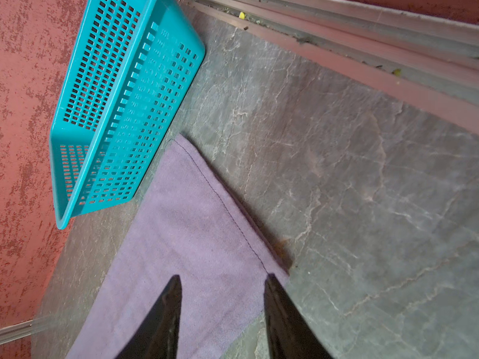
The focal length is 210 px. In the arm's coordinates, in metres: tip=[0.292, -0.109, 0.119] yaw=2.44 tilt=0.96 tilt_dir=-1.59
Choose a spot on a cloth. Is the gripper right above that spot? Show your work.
Cloth: at (193, 236)
Spot straight below the gripper: (306, 260)
Error right in the image ≈ -0.140 m
Error up in the image ≈ 0.012 m
Image right, in the arm's axes = (cos(yaw), sin(yaw)) = (cos(2.44), sin(2.44)) = (-0.764, 0.645)
Image up, in the arm's axes = (-sin(yaw), cos(yaw)) = (-0.645, -0.764)
Move = error right * image right + error up * image up = -0.140 * (-0.764, 0.645) + 0.012 * (-0.645, -0.764) = (0.099, -0.099) m
Target = tip + move = (0.292, -0.109) + (0.099, -0.099) = (0.391, -0.208) m
Length of the move = sqrt(0.099^2 + (-0.099)^2) = 0.140 m
Lined up (within 0.02 m)? 0.140 >= 0.02, so no
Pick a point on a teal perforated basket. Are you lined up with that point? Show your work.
Teal perforated basket: at (138, 52)
Spot straight below the gripper: (306, 260)
Error right in the image ≈ -0.119 m
Error up in the image ≈ 0.192 m
Image right, in the arm's axes = (cos(yaw), sin(yaw)) = (cos(2.44), sin(2.44)) = (-0.764, 0.645)
Image up, in the arm's axes = (-sin(yaw), cos(yaw)) = (-0.645, -0.764)
Move = error right * image right + error up * image up = -0.119 * (-0.764, 0.645) + 0.192 * (-0.645, -0.764) = (-0.033, -0.223) m
Target = tip + move = (0.292, -0.109) + (-0.033, -0.223) = (0.259, -0.332) m
Length of the move = sqrt((-0.033)^2 + (-0.223)^2) = 0.225 m
Lined up (within 0.02 m)? 0.225 >= 0.02, so no
